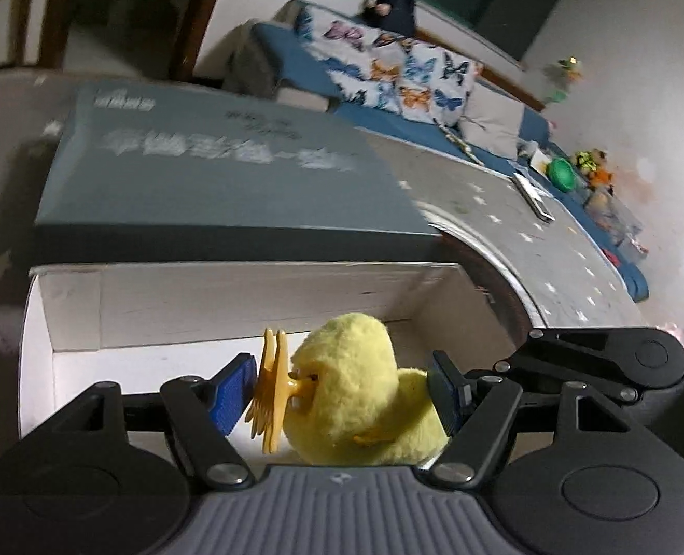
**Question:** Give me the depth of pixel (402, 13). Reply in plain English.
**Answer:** I'd say 1.68 m.

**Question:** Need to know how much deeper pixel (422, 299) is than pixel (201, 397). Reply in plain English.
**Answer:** It's 0.20 m deeper.

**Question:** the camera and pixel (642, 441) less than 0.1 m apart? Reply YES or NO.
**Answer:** YES

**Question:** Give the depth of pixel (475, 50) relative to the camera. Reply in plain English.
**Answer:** Roughly 2.61 m.

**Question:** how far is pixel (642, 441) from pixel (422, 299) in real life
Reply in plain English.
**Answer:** My estimate is 0.24 m.

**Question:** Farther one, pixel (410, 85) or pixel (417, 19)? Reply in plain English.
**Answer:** That's pixel (417, 19).

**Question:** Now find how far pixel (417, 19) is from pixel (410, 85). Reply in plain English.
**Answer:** My estimate is 0.91 m.

